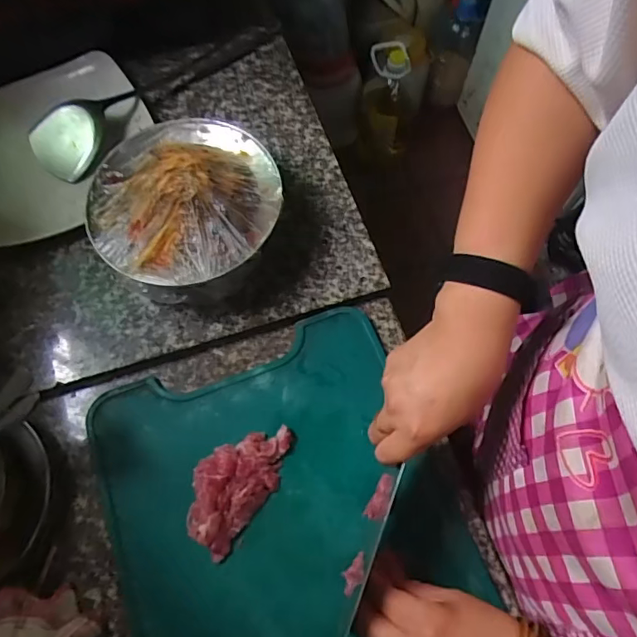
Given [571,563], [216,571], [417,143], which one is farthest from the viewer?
[417,143]

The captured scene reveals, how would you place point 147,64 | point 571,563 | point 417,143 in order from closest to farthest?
point 571,563 → point 147,64 → point 417,143

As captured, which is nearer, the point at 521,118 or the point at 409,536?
the point at 521,118

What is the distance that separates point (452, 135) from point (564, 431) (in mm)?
1565

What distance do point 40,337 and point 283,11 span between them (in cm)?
109.2

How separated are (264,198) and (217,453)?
0.242 meters

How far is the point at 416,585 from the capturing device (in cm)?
39.1

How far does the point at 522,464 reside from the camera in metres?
0.336

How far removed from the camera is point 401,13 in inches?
62.85

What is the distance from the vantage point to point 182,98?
25.10 inches

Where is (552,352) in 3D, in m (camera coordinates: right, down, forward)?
(0.162, 0.023, 0.346)

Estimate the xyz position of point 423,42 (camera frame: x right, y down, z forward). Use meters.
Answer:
(0.310, -0.815, 1.474)

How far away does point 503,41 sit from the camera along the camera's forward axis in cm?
149.5

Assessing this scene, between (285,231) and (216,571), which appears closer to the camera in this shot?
(216,571)

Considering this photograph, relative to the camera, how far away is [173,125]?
530mm

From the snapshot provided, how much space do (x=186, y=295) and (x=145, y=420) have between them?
0.416 ft

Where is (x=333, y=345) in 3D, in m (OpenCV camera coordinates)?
(0.016, 0.028, 0.512)

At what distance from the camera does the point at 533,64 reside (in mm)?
312

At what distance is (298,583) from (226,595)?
0.062 metres

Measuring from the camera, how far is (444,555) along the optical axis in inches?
17.30

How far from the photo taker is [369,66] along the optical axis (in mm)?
1722

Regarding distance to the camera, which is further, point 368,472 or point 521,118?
point 368,472

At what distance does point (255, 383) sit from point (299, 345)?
0.194ft
